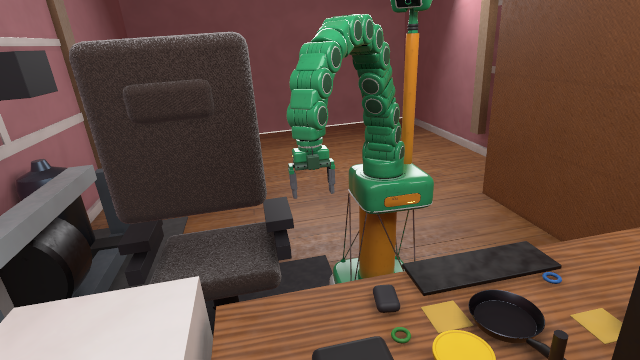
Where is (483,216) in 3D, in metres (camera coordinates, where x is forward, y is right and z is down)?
(2.909, 1.321, 0.295)

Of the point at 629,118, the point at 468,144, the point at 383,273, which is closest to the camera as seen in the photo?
the point at 383,273

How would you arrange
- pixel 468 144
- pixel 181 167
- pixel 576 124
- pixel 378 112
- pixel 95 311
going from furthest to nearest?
pixel 468 144 → pixel 576 124 → pixel 378 112 → pixel 181 167 → pixel 95 311

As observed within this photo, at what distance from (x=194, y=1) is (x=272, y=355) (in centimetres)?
567.3

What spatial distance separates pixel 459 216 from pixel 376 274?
1.545 metres

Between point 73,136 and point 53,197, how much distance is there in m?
1.787

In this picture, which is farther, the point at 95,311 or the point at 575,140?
the point at 575,140

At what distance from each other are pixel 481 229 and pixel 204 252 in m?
2.052

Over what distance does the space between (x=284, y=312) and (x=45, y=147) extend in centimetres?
284.1

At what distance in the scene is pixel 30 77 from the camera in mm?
1232

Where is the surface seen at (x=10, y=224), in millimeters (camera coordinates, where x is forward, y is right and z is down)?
(1521, -1307, 188)

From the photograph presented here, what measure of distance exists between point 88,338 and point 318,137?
68.2 centimetres

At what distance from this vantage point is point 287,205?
170.0 cm

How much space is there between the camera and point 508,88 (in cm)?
280.7

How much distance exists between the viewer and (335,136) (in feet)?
18.362

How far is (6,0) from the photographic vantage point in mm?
2575

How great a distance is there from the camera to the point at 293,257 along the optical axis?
2542 millimetres

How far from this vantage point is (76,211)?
2557 millimetres

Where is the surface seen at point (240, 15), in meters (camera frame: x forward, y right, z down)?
(5.469, -1.208, -2.499)

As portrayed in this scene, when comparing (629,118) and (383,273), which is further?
(629,118)

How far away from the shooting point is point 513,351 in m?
0.771

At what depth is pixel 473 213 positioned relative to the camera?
9.736ft
